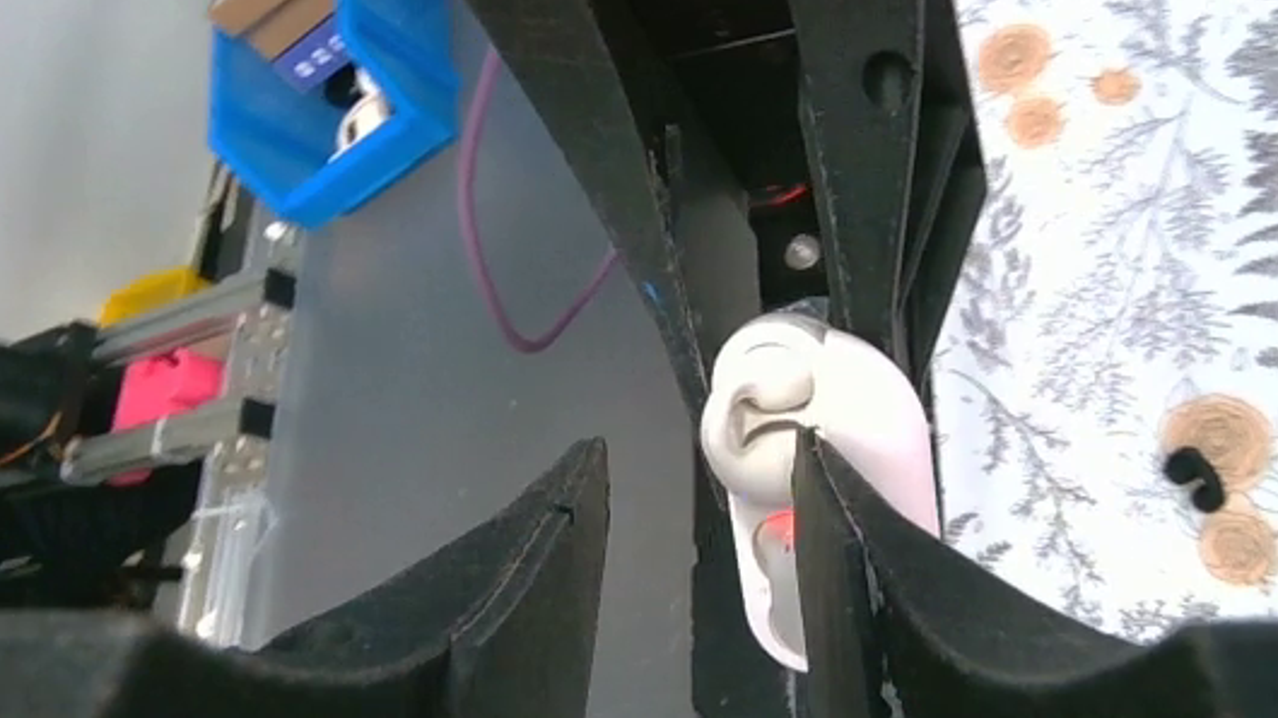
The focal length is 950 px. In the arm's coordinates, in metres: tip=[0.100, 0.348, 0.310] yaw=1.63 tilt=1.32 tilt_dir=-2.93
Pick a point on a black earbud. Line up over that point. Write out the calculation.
Black earbud: pixel (1187, 466)
Where the gripper would land: (759, 487)
Gap right in the picture ≈ 0.052 m
Gap up in the picture ≈ 0.058 m
Picture right, in the arm's axes = (cos(yaw), sin(yaw)) = (cos(1.63), sin(1.63)) = (-0.059, 0.998)
Picture up, in the arm's axes = (-sin(yaw), cos(yaw)) = (-0.998, -0.059)
Move = gap right * picture right + gap up * picture up = 0.052 * (-0.059, 0.998) + 0.058 * (-0.998, -0.059) = (-0.061, 0.048) m
Target = tip + move = (0.100, 0.348) + (-0.061, 0.048) = (0.039, 0.396) m
Length of the move = sqrt((-0.061)^2 + 0.048^2) = 0.078 m
Lined up before the move (within 0.02 m)? 0.078 >= 0.02, so no
